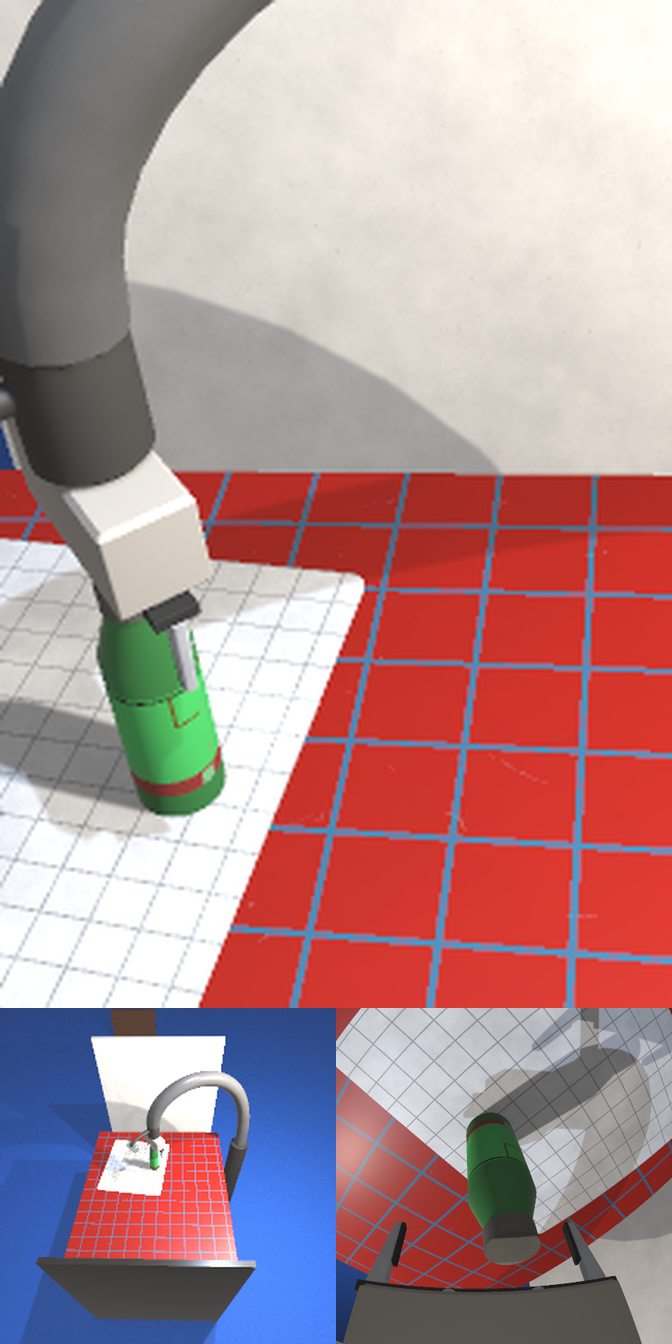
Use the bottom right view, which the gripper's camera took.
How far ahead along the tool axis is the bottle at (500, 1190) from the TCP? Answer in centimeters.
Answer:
1.3 cm
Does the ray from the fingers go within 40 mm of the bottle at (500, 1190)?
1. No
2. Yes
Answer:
2
